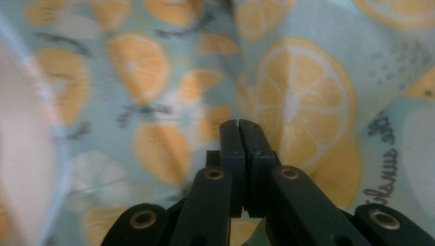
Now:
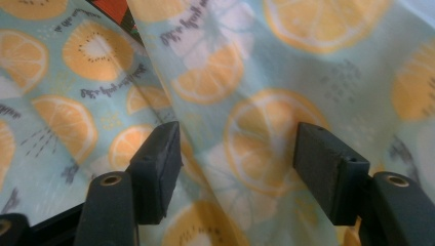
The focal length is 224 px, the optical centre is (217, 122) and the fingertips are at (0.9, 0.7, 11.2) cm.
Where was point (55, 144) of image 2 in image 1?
[134, 76]
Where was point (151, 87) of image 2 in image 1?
[218, 35]
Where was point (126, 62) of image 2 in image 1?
[198, 9]
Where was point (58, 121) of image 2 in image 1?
[139, 54]
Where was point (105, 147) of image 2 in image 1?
[178, 81]
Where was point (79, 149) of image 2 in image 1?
[156, 80]
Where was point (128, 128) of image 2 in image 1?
[197, 68]
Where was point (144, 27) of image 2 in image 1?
out of view
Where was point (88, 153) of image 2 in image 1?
[164, 83]
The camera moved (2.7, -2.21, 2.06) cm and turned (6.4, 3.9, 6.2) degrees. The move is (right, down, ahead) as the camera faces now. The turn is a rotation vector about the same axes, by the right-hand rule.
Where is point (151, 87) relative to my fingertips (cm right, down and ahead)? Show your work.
Same point in image 1: (218, 35)
Lens distortion: small
With the camera's turn undone = (218, 35) rotated by (-6.4, -3.9, -6.2) degrees = (195, 64)
Shift in x = 195 - 151 = 44 px
Pixels from centre = 195 - 217 = -22 px
Depth = (focal length * move right - pixels from centre * move ahead) / shift = (224 * 2.7 - (-22) * 2.06) / 44 = (604.8 - (-45.32)) / 44 = 650.12 / 44 = 14.8 cm
Right of the camera = (x - centre x) * depth / focal length = (151 - 217) * 14.8 / 224 = -4.4 cm
Down from the camera = (y - centre y) * depth / focal length = (87 - 122) * 14.8 / 224 = -2.3 cm
From the fingertips = (right, down, depth) - fingertips = (-4.4, -2.3, 14.8) - (0.9, 0.7, 11.2) = (-5.3, -3.0, 3.6) cm
If I closed now, would that point be between the fingertips? no
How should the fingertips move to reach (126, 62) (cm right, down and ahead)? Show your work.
Same point in image 1: (198, 9)
Lens distortion: small
With the camera's turn undone = (198, 9) rotated by (-6.4, -3.9, -6.2) degrees = (173, 41)
Shift in x = 173 - 126 = 47 px
Pixels from centre = 173 - 217 = -44 px
Depth = (focal length * move right - pixels from centre * move ahead) / shift = (224 * 2.7 - (-44) * 2.06) / 47 = (604.8 - (-90.64)) / 47 = 695.44 / 47 = 14.8 cm
Right of the camera = (x - centre x) * depth / focal length = (126 - 217) * 14.8 / 224 = -6.0 cm
Down from the camera = (y - centre y) * depth / focal length = (62 - 122) * 14.8 / 224 = -4.0 cm
From the fingertips = (right, down, depth) - fingertips = (-6.0, -4.0, 14.8) - (0.9, 0.7, 11.2) = (-6.9, -4.7, 3.6) cm
If I closed now, would that point be between the fingertips? no
